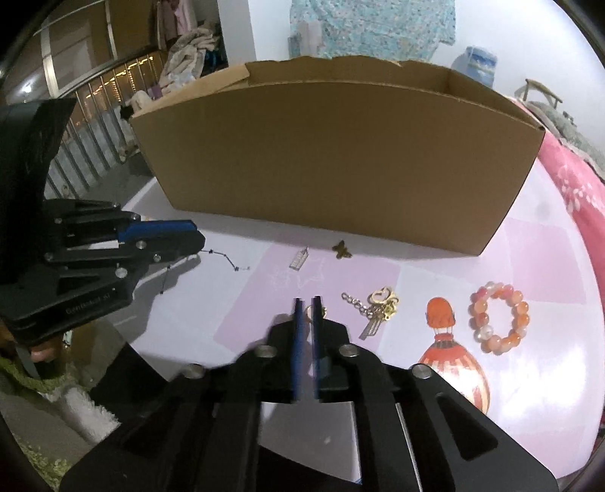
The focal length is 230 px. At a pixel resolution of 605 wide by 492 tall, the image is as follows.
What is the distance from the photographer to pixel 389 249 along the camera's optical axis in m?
0.157

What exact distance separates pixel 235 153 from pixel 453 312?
180 millimetres

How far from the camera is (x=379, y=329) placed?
0.424 ft

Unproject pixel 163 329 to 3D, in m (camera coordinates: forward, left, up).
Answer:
(0.138, 0.109, -0.062)

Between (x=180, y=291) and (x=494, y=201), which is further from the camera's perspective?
(x=180, y=291)

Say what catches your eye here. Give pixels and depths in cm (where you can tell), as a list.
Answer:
- railing (98,125)
- orange bead bracelet (498,315)
- pink bed (574,181)
- pink table (265,303): 14.8 cm
- silver bar pendant (298,259): 16.3 cm
- butterfly charm (342,250): 16.3 cm

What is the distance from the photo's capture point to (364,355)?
0.077 meters

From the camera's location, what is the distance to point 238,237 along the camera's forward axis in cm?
18.2

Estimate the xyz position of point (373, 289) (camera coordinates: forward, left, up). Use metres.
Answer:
(0.144, -0.041, -0.029)

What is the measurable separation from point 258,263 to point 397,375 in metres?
0.123

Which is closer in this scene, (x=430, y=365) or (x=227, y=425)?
(x=227, y=425)

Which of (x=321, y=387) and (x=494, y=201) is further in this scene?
(x=494, y=201)

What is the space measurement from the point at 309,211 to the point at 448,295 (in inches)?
4.52

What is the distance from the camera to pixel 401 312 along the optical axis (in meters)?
0.133

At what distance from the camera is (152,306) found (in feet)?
0.492

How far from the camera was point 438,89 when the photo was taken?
0.630 ft

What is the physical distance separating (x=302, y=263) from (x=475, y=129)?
136mm

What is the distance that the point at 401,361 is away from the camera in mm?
115
